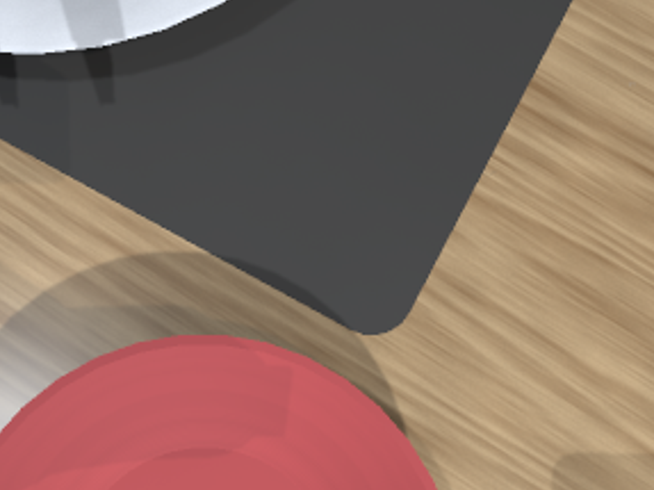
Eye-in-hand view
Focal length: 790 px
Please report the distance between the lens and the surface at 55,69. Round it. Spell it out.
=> Twenty-seven centimetres
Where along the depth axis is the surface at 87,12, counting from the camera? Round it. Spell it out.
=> Twenty-six centimetres
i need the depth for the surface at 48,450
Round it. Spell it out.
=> Twenty-two centimetres
